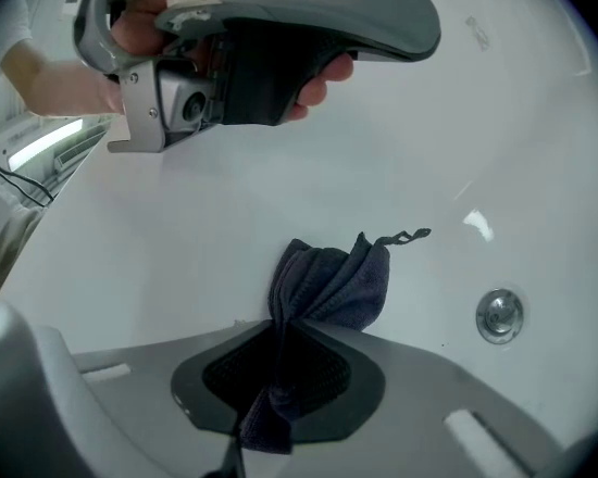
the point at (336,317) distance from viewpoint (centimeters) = 11.4
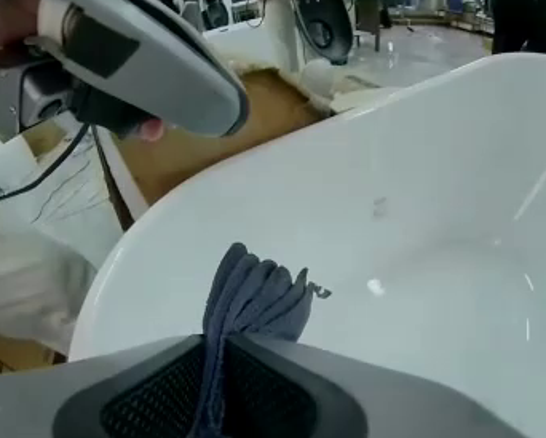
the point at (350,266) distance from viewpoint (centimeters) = 64.4
